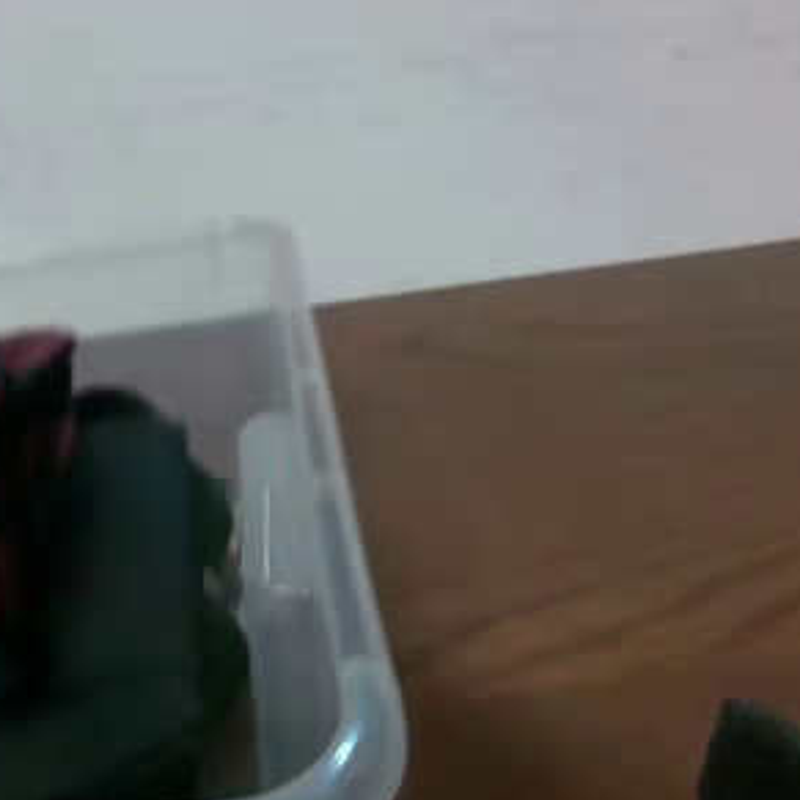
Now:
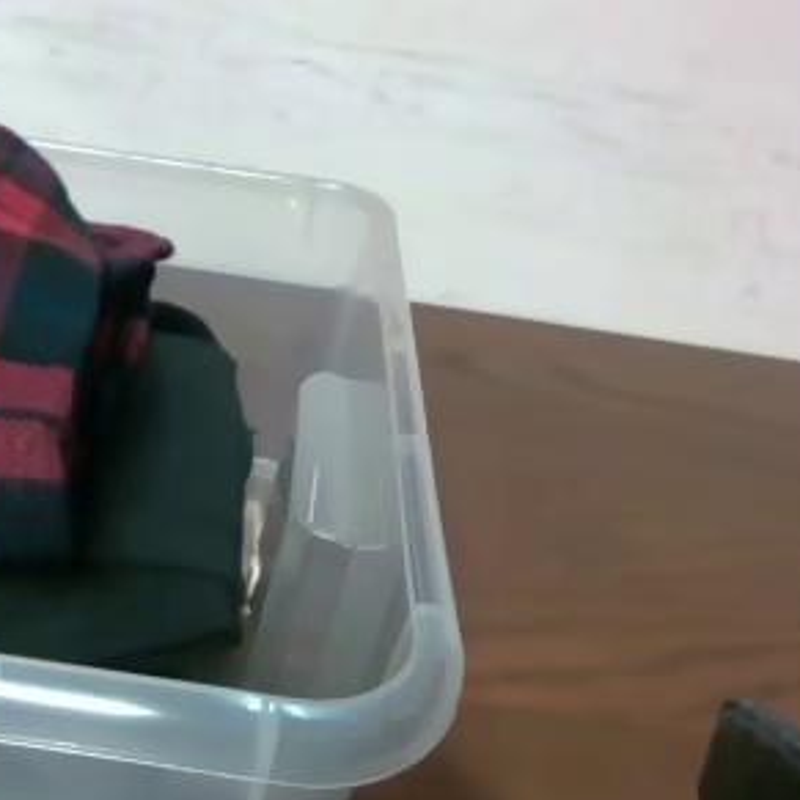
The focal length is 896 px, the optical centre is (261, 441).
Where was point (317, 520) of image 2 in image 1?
[272, 575]
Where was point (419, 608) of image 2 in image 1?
[348, 669]
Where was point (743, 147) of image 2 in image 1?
[640, 53]
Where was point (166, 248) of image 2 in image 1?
[68, 343]
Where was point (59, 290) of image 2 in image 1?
out of view
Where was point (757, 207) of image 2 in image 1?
[673, 107]
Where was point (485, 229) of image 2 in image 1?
[413, 209]
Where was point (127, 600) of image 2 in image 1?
[94, 717]
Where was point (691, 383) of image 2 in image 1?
[660, 298]
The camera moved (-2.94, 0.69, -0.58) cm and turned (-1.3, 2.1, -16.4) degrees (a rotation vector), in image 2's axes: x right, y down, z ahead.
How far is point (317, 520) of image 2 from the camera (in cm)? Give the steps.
Same point in image 1: (272, 575)
Lens distortion: small
Corrected for the turn = (272, 575) rotated by (1.3, -2.1, 16.4) degrees = (204, 548)
Shift in x = 204 − 317 = -113 px
Pixels from centre = 204 − 261 = -57 px
Depth = (focal length × move right − pixels from centre × move ahead) / shift = (896 × (-2.94) − (-57) × (-0.58)) / (-113) = (-2634.24 − 33.06) / (-113) = -2667.3 / (-113) = 23.6 cm
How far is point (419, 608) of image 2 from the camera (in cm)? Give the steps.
Same point in image 1: (348, 669)
Lens distortion: small
Corrected for the turn = (348, 669) rotated by (1.3, -2.1, 16.4) degrees = (251, 658)
Shift in x = 251 − 419 = -168 px
Pixels from centre = 251 − 261 = -10 px
Depth = (focal length × move right − pixels from centre × move ahead) / shift = (896 × (-2.94) − (-10) × (-0.58)) / (-168) = (-2634.24 − 5.8) / (-168) = -2640.04 / (-168) = 15.7 cm
